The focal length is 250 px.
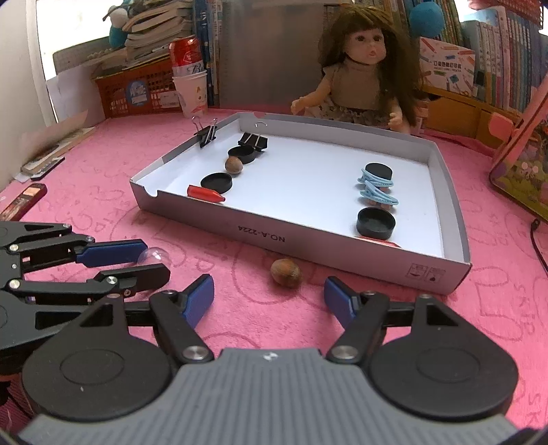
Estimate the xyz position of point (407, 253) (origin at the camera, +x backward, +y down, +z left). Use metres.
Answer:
(-0.144, 0.023, -0.086)

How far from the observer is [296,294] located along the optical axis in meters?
0.167

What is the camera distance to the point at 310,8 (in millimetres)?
370

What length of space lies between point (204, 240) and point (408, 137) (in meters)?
0.290

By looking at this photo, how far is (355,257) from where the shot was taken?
0.164 m

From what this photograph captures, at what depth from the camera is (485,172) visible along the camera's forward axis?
294 millimetres

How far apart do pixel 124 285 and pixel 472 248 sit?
0.286m

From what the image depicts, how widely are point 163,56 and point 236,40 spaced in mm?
177

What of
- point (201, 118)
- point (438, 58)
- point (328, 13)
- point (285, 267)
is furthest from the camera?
point (201, 118)

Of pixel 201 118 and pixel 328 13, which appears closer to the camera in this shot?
pixel 328 13

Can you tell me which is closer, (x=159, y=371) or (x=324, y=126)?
(x=159, y=371)

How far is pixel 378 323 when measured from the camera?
7.1cm

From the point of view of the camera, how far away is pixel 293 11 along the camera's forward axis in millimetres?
385

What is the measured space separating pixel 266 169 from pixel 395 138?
0.601 ft

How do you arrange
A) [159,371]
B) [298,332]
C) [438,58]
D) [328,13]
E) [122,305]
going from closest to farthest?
[159,371] < [122,305] < [298,332] < [438,58] < [328,13]

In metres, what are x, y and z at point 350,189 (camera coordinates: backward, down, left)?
(-0.259, -0.030, -0.083)

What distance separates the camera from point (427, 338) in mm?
55

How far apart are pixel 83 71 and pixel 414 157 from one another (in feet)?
2.931

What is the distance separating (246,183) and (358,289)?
16.4 centimetres

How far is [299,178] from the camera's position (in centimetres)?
28.0

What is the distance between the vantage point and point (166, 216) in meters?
0.231

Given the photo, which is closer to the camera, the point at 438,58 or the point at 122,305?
the point at 122,305

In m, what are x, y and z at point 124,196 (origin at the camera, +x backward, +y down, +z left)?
(-0.274, -0.026, 0.177)
